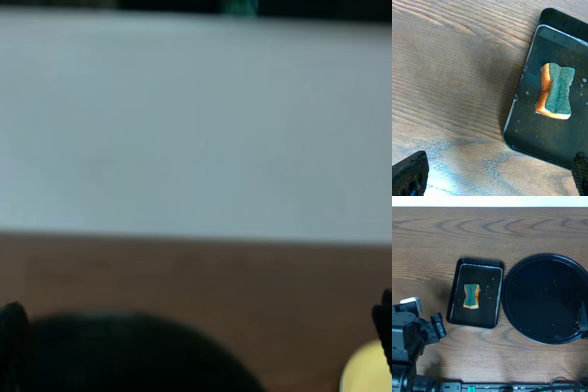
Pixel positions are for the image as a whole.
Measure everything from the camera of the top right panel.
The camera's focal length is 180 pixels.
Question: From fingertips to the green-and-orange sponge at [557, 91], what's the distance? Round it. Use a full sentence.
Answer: Right now, the green-and-orange sponge at [557, 91] is 22 centimetres from the gripper tips.

